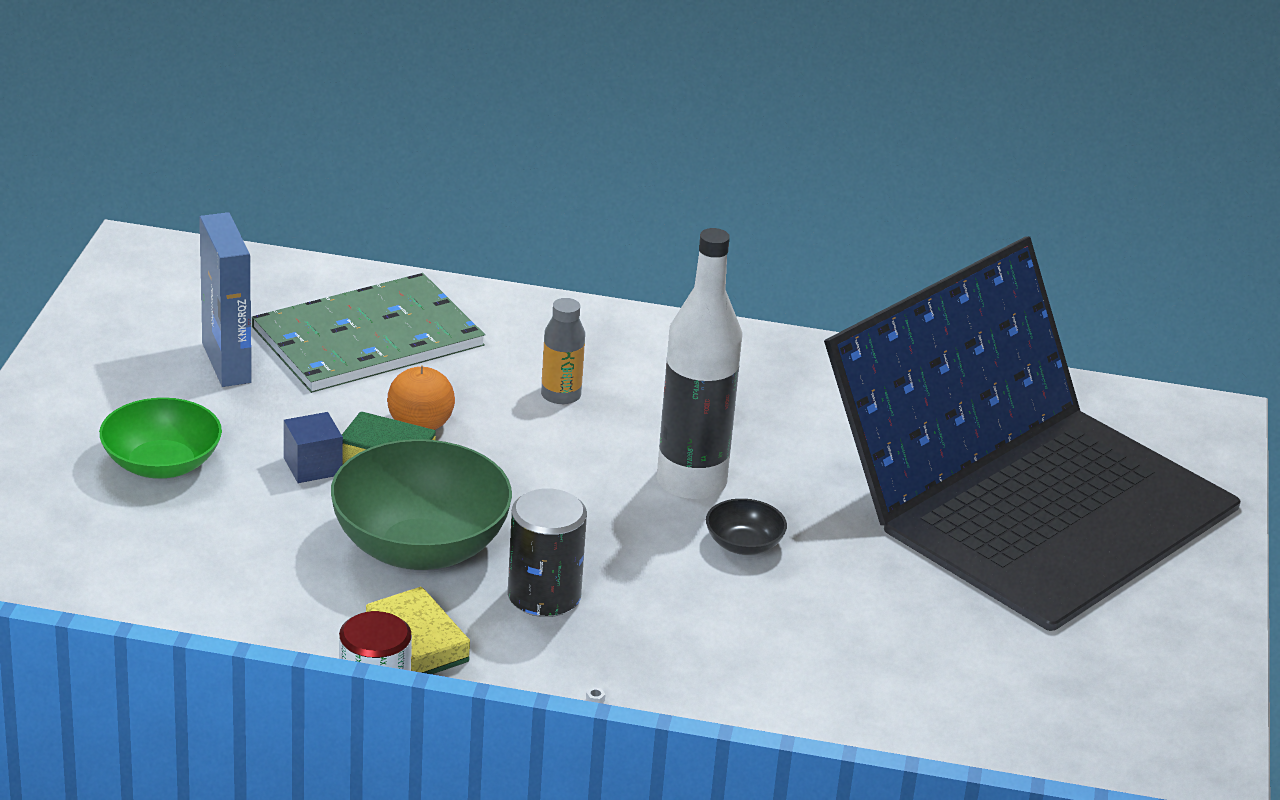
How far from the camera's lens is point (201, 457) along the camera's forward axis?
2.933 meters

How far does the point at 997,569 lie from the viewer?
2.906m

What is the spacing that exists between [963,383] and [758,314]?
5.043ft

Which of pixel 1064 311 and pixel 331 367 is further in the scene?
pixel 1064 311

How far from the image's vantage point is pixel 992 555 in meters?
2.924

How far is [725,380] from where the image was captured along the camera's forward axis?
2920 millimetres

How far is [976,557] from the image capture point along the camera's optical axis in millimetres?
2921

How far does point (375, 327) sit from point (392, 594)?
472 mm

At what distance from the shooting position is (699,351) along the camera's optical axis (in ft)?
9.487

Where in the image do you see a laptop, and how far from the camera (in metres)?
(1006, 447), 3.085 metres

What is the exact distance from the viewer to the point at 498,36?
17.490ft

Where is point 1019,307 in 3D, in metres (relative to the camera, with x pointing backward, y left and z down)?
(-3.108, -0.417, -0.102)

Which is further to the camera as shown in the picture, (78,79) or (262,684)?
(78,79)

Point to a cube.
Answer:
[312,447]

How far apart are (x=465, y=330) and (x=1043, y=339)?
0.649 meters

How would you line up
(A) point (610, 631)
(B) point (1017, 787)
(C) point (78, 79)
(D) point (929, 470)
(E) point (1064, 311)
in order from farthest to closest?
(C) point (78, 79) → (E) point (1064, 311) → (D) point (929, 470) → (A) point (610, 631) → (B) point (1017, 787)

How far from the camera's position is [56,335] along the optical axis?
124.91 inches

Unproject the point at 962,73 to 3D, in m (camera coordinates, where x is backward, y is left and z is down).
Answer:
(-5.332, -0.608, -0.615)

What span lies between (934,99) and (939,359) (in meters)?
2.283
